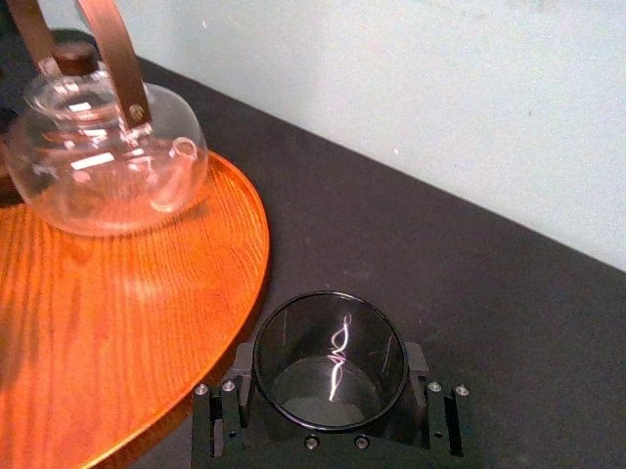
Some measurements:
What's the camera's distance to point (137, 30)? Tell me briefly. That's 57.9 centimetres.
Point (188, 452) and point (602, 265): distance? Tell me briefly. Just about 30.6 centimetres.
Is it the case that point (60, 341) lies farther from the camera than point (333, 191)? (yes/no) no
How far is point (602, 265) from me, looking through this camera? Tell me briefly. About 28.6 centimetres.
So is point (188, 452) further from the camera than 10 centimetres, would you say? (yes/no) yes
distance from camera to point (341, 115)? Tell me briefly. It's about 39.9 centimetres away.
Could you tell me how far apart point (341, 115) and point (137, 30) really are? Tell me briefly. The distance is about 39.5 centimetres.
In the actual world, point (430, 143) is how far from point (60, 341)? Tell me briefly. roughly 32.0 centimetres
